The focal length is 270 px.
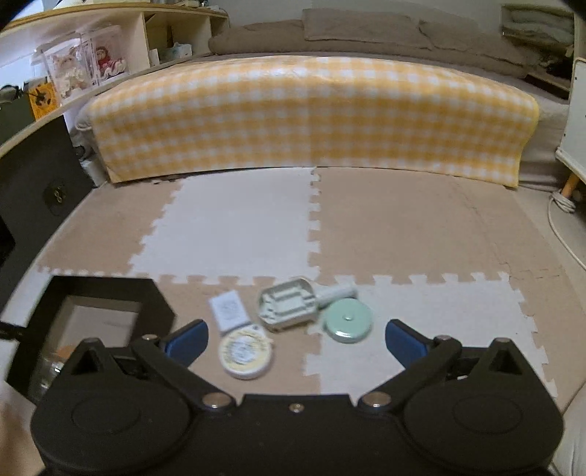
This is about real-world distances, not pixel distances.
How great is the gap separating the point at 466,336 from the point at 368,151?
387 mm

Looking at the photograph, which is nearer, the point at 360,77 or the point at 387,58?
the point at 360,77

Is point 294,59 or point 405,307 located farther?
point 294,59

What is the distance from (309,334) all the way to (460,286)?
203 mm

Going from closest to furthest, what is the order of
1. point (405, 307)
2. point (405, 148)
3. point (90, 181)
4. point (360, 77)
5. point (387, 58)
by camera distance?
point (405, 307), point (360, 77), point (405, 148), point (90, 181), point (387, 58)

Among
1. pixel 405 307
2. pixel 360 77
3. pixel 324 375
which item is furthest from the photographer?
pixel 360 77

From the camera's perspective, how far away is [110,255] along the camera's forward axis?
0.391 meters

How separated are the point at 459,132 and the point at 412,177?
140mm

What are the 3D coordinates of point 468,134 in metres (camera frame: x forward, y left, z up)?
(0.429, -0.337, 0.239)

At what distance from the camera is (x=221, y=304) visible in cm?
28.6

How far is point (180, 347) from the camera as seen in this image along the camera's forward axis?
0.311 feet

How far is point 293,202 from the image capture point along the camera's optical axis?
45.4 cm

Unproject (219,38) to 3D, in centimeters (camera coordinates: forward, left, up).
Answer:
(114.6, 45.3, 123.0)

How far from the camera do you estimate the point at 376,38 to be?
1.094 m

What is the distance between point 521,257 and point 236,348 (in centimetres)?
43.3

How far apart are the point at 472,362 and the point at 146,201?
0.594m

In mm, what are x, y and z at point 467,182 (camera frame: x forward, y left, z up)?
(489, -359, 152)

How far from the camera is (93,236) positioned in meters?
0.436

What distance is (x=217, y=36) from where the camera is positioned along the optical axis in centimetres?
114.5

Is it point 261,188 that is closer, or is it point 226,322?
point 226,322

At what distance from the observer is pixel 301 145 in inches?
19.58

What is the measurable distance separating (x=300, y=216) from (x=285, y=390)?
0.269 m

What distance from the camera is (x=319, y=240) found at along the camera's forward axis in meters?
0.384
